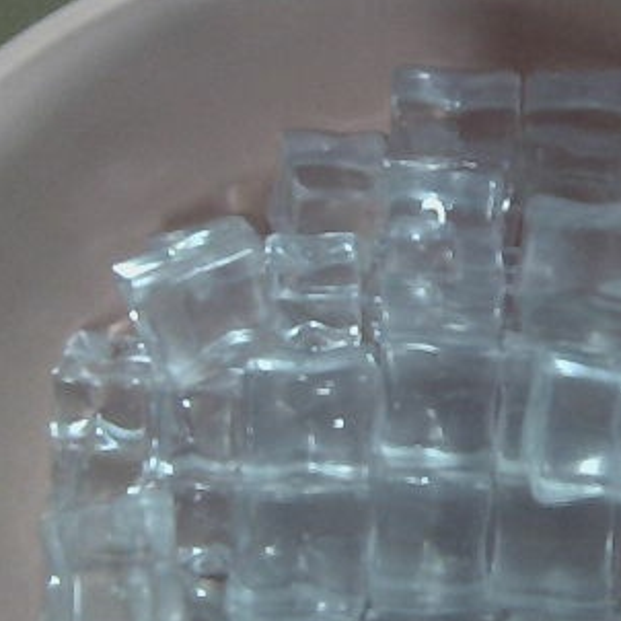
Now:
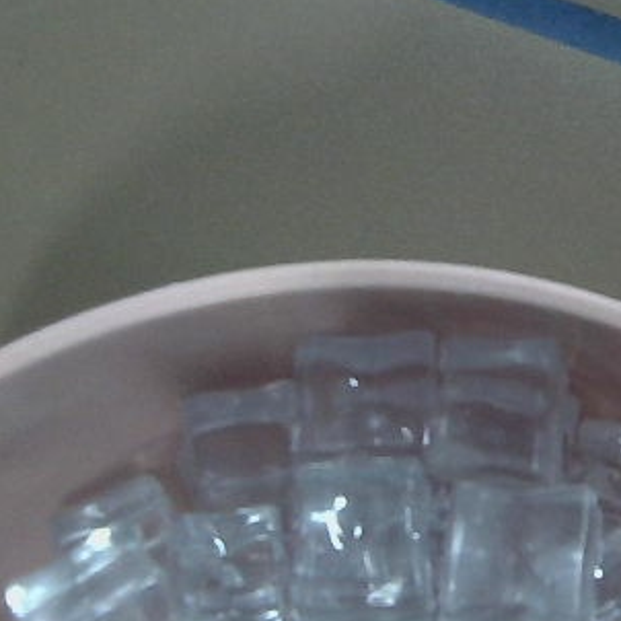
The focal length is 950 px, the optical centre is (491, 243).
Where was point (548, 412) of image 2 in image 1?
[618, 157]
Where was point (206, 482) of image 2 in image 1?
[295, 218]
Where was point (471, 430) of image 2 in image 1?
[547, 164]
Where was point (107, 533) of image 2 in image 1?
[204, 244]
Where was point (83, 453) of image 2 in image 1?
[188, 166]
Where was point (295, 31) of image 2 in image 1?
out of view
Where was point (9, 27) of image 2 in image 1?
out of view
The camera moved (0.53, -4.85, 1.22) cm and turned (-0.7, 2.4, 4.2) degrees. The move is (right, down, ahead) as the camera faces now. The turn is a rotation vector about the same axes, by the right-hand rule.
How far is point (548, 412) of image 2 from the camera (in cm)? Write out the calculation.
In image 1: (618, 157)
Lens distortion: small
Corrected for the turn = (618, 157) rotated by (0.7, -2.4, -4.2) degrees = (571, 138)
Parallax in y = 138 − 412 = -274 px
Pixels from centre = 138 − 243 = -105 px
Depth = (focal length × move down − pixels from centre × move ahead) ÷ parallax = (950 × (-4.85) − (-105) × 1.22) ÷ (-274) = (-4607.5 − (-128.1)) ÷ (-274) = -4479.4 ÷ (-274) = 16.3 cm
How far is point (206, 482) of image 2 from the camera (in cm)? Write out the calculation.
In image 1: (295, 218)
Lens distortion: small
Corrected for the turn = (295, 218) rotated by (0.7, -2.4, -4.2) degrees = (251, 222)
Parallax in y = 222 − 482 = -260 px
Pixels from centre = 222 − 243 = -21 px
Depth = (focal length × move down − pixels from centre × move ahead) ÷ parallax = (950 × (-4.85) − (-21) × 1.22) ÷ (-260) = (-4607.5 − (-25.62)) ÷ (-260) = -4581.88 ÷ (-260) = 17.6 cm
